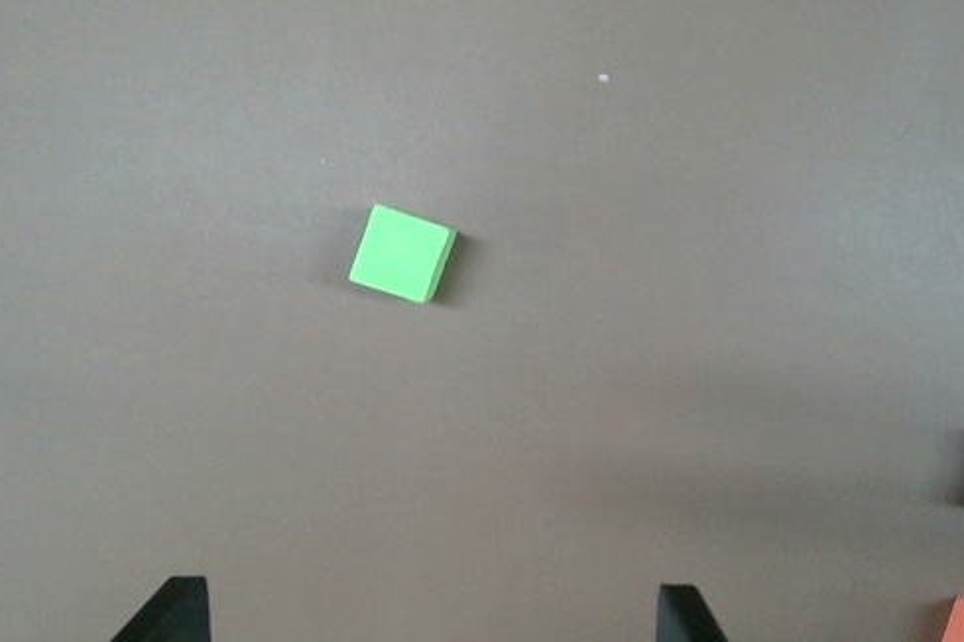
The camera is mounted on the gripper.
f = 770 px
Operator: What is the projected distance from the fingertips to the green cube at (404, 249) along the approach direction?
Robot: The along-axis distance from the fingertips to the green cube at (404, 249) works out to 0.411 meters.
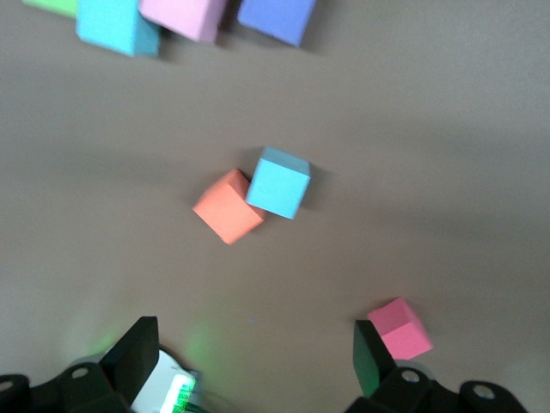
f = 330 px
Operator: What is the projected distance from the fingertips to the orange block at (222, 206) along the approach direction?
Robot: The along-axis distance from the fingertips to the orange block at (222, 206) works out to 0.248 meters.
